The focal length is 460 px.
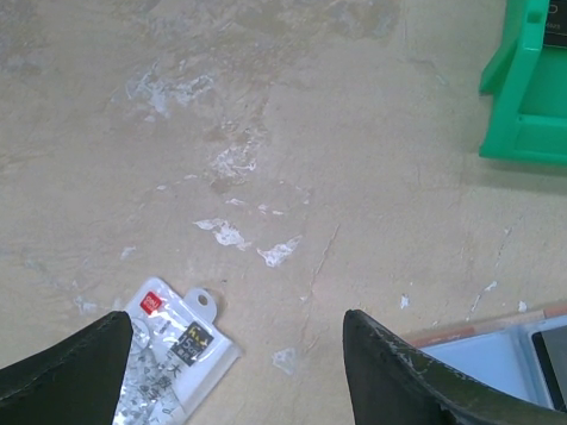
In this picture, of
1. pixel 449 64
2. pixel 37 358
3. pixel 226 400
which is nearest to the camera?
pixel 37 358

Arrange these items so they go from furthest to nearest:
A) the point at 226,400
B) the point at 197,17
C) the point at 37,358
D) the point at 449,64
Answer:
the point at 197,17, the point at 449,64, the point at 226,400, the point at 37,358

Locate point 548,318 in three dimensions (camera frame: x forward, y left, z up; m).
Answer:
(0.280, -0.159, -0.064)

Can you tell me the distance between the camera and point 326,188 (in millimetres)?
316

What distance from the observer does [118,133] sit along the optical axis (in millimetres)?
340

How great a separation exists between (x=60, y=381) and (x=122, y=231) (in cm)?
24.8

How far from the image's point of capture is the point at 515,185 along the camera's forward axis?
304 mm

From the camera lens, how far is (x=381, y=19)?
0.34 meters

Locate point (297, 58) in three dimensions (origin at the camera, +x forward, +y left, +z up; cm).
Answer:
(33.6, -0.9, 10.8)

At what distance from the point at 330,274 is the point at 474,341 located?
0.10m

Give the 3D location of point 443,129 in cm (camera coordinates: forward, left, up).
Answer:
(31.5, -10.6, 5.5)

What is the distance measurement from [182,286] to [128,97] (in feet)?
0.48

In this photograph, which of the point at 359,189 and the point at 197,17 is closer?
the point at 359,189

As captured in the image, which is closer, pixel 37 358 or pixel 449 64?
pixel 37 358

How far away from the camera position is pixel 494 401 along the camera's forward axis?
0.08 meters

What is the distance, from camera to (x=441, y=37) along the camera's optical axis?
0.33 metres

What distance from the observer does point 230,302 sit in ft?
1.01

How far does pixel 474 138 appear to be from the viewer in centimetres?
31.2

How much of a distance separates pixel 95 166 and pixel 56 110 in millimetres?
58

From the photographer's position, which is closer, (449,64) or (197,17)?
(449,64)

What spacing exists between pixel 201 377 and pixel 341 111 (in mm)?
202

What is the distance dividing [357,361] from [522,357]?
20.0cm

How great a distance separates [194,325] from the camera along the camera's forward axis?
0.992 feet
